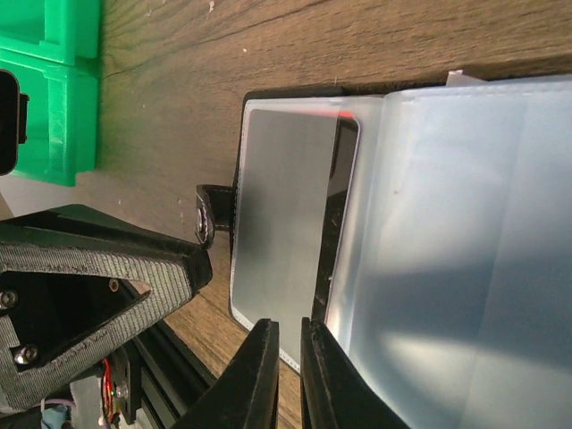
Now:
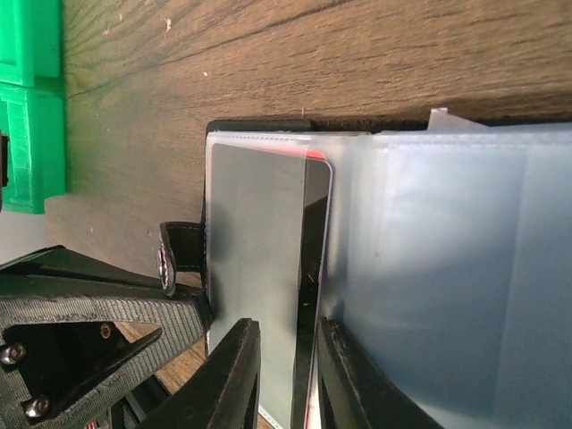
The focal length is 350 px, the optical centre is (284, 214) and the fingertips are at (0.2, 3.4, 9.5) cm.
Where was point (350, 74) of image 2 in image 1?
[380, 46]
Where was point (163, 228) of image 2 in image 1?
[201, 190]
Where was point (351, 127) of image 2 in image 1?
[378, 91]
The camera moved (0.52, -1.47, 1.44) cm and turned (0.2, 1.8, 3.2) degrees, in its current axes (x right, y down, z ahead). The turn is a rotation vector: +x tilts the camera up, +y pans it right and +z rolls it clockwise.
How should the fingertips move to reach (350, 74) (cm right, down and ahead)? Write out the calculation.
Same point in image 1: (380, 46)
Lens distortion: small
Without the rotation = (380, 46) rotated by (-0.2, -1.8, -3.2) degrees = (359, 44)
Disparity in y = 44 - 74 = -30 px
Pixels from centre = 44 - 214 = -170 px
Depth = (focal length * move down - pixels from centre * move ahead) / disparity = (350 * (-1.47) - (-170) * 1.44) / (-30) = (-514.5 - (-244.8)) / (-30) = -269.7 / (-30) = 9.0 cm
Right of the camera = (x - centre x) * depth / focal length = (350 - 284) * 9.0 / 350 = 1.7 cm
Down from the camera = (y - centre y) * depth / focal length = (74 - 214) * 9.0 / 350 = -3.6 cm
From the fingertips = (right, down, depth) - fingertips = (1.7, -3.6, 9.0) - (0.2, 3.4, 9.5) = (1.5, -7.0, -0.5) cm
Would the fingertips close on that exact spot? no
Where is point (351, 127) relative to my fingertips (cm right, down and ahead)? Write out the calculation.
Same point in image 1: (378, 91)
Lens distortion: small
Without the rotation = (378, 91) rotated by (-0.2, -1.8, -3.2) degrees = (359, 89)
Disparity in y = 89 - 127 = -38 px
Pixels from centre = 89 - 214 = -125 px
Depth = (focal length * move down - pixels from centre * move ahead) / disparity = (350 * (-1.47) - (-125) * 1.44) / (-38) = (-514.5 - (-180)) / (-38) = -334.5 / (-38) = 8.8 cm
Right of the camera = (x - centre x) * depth / focal length = (351 - 284) * 8.8 / 350 = 1.7 cm
Down from the camera = (y - centre y) * depth / focal length = (127 - 214) * 8.8 / 350 = -2.2 cm
From the fingertips = (right, down, depth) - fingertips = (1.7, -2.2, 8.8) - (0.2, 3.4, 9.5) = (1.5, -5.6, -0.7) cm
Would the fingertips close on that exact spot? no
